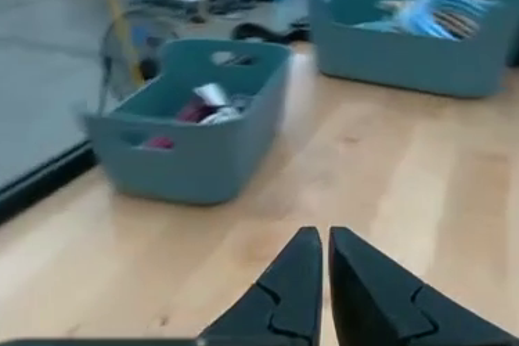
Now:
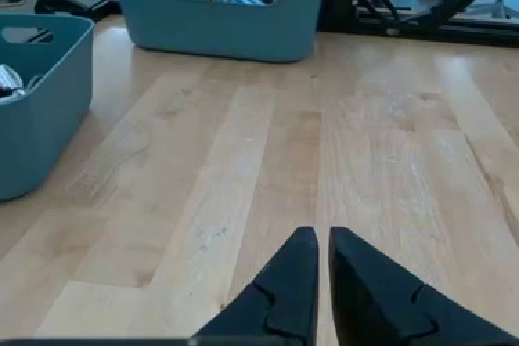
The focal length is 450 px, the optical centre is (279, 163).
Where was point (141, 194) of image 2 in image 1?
[326, 216]
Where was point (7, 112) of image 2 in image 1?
[226, 128]
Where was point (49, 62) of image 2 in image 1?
[251, 84]
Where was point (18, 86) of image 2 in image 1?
[225, 104]
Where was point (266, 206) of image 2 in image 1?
[451, 247]
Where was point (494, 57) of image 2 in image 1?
out of view
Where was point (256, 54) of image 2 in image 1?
[438, 87]
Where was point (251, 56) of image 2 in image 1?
[432, 88]
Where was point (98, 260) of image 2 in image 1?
hidden
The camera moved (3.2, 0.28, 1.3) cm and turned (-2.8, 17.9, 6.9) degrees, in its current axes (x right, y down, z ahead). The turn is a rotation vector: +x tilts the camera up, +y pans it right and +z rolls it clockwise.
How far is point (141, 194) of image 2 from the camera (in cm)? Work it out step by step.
In image 1: (326, 216)
Lens distortion: small
With the camera's turn undone = (326, 216) rotated by (2.8, -17.9, -6.9) degrees = (189, 197)
Shift in x = 189 − 141 = 48 px
Pixels from centre = 189 − 279 = -90 px
Depth = (focal length × move right − pixels from centre × move ahead) / shift = (450 × 3.2 − (-90) × 1.3) / 48 = (1440 − (-117)) / 48 = 1557 / 48 = 32.4 cm
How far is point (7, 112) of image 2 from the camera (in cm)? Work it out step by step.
In image 1: (226, 128)
Lens distortion: small
With the camera's turn undone = (226, 128) rotated by (2.8, -17.9, -6.9) degrees = (67, 118)
Shift in x = 67 − 7 = 60 px
Pixels from centre = 67 − 279 = -212 px
Depth = (focal length × move right − pixels from centre × move ahead) / shift = (450 × 3.2 − (-212) × 1.3) / 60 = (1440 − (-275.6)) / 60 = 1715.6 / 60 = 28.6 cm
